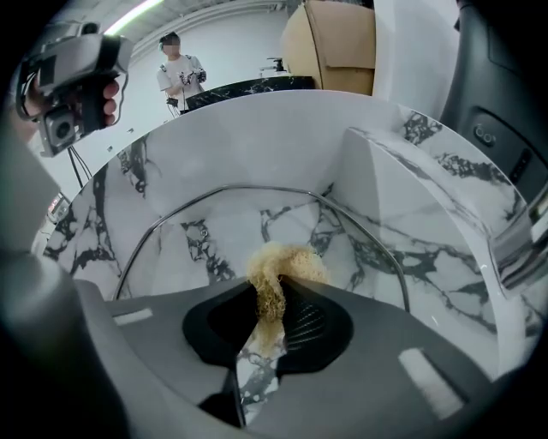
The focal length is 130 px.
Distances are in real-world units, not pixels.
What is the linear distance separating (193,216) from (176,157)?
0.392 ft

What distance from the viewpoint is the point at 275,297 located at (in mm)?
92

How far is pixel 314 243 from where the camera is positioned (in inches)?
7.12

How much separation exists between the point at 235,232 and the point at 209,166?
10.7 cm

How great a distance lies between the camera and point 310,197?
0.221 m

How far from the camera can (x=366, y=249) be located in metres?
0.138

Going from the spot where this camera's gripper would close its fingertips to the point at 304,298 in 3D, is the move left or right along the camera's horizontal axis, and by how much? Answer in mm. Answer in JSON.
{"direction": "right", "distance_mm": 26}

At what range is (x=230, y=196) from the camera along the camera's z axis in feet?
0.658

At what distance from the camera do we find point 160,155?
4.80 inches

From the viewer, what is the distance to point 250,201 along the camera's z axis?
0.211 metres

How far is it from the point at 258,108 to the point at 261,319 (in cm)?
19.6

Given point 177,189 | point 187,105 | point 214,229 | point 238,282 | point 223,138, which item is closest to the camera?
point 238,282

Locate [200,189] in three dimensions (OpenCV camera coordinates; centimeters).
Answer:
(-10.4, -3.7, 17.0)

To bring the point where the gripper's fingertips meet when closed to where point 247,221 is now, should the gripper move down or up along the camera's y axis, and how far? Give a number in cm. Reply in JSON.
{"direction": "up", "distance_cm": 4.2}

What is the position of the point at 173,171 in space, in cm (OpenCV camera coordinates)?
(-13.2, -5.8, 14.2)

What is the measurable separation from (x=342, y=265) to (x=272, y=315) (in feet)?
0.375

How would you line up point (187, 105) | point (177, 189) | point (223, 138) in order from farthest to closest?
point (187, 105) > point (177, 189) > point (223, 138)

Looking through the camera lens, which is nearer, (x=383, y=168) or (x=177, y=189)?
(x=383, y=168)

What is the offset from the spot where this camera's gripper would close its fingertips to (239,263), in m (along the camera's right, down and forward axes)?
(-0.040, 0.014, 0.064)

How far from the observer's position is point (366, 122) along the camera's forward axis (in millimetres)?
121

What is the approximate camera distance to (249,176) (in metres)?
0.167

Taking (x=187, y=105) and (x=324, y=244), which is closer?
(x=324, y=244)

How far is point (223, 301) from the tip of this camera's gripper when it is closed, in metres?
0.050

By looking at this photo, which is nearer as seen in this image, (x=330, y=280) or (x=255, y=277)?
(x=255, y=277)

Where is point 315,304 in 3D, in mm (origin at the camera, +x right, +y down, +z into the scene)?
(23, 49, 61)

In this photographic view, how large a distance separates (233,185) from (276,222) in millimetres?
88

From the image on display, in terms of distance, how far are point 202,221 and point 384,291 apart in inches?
11.40
